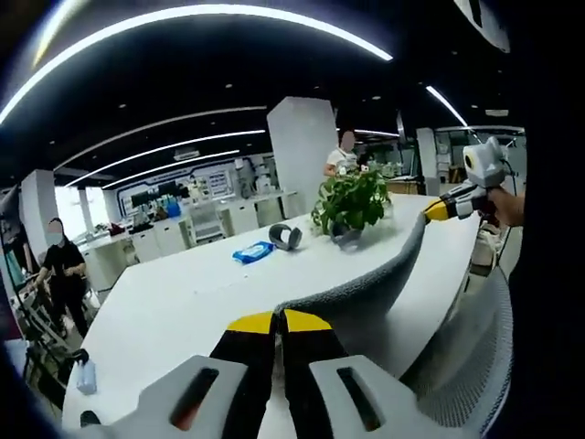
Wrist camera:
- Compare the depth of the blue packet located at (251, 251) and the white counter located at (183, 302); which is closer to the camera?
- the white counter
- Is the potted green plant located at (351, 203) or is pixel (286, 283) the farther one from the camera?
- the potted green plant located at (351, 203)
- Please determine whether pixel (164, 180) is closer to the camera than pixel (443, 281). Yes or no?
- no
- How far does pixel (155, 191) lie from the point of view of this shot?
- approx. 480.6 cm
